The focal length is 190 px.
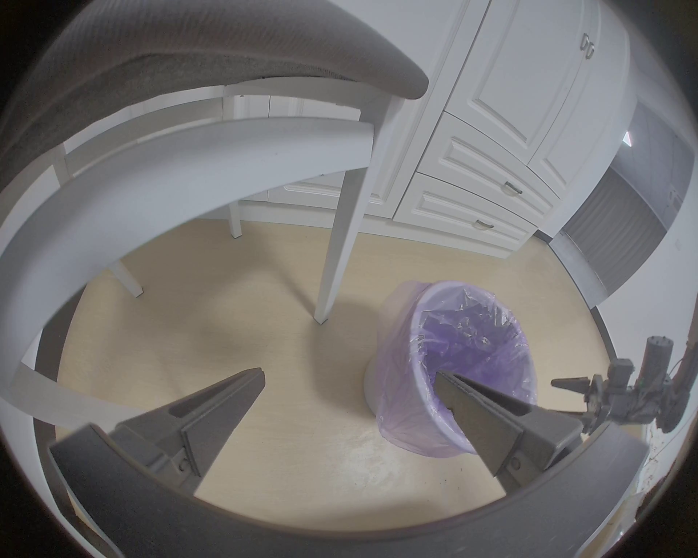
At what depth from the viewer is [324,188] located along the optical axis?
1.667 feet

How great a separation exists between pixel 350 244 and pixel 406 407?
20.2 centimetres

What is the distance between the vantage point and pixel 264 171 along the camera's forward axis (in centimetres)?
8.5

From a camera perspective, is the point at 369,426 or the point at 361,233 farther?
the point at 361,233

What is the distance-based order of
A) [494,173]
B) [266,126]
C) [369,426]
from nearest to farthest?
[266,126]
[369,426]
[494,173]

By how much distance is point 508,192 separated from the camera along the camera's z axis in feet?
1.698

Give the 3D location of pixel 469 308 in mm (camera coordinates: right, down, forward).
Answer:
(190, 46, 260)

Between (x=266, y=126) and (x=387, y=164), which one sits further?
(x=387, y=164)

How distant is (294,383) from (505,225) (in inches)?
37.77

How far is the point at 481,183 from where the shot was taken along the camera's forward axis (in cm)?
49.6

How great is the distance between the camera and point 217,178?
0.066 metres

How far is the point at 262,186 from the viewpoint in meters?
0.090

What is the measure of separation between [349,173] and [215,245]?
1.635ft

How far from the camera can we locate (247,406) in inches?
2.91

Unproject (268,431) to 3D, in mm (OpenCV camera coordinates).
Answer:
(-143, 275, 266)

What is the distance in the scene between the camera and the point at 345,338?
417 mm

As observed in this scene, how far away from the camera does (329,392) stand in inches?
13.27

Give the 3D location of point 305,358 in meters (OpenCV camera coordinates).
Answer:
(-0.087, 0.163, 0.368)

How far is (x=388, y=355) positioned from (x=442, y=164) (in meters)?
0.537

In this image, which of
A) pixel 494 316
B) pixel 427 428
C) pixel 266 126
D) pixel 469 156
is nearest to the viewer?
pixel 266 126

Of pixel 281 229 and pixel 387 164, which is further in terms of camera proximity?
pixel 281 229

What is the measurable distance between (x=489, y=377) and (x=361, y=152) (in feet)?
1.150

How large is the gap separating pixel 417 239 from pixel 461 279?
0.767ft
